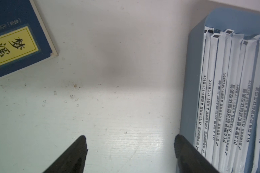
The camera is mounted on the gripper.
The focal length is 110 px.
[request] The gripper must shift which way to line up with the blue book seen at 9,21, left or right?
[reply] left
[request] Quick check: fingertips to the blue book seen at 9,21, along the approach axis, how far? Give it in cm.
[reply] 8.7 cm forward.
